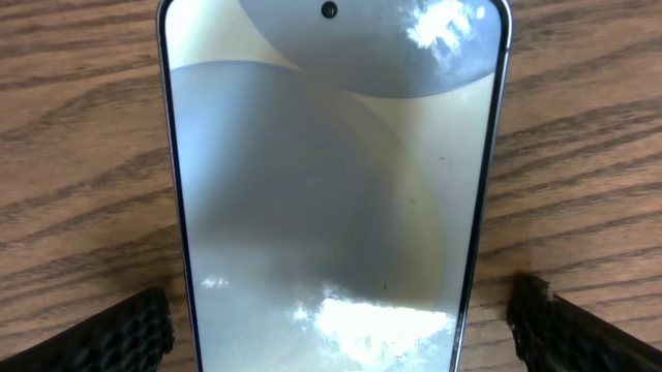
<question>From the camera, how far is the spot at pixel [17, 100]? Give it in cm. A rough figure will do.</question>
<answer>Roughly 9 cm from the viewpoint.</answer>
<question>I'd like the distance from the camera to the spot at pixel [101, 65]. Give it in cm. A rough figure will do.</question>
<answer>The depth is 8 cm.</answer>
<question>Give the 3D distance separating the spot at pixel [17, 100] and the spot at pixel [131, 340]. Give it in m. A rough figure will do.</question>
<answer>It's about 0.07 m.</answer>
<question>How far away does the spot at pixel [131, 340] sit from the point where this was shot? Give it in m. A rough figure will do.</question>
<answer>0.08 m from the camera.</answer>
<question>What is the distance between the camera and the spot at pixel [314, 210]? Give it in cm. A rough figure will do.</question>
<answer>Depth: 8 cm.</answer>
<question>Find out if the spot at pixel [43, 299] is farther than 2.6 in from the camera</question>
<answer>yes</answer>
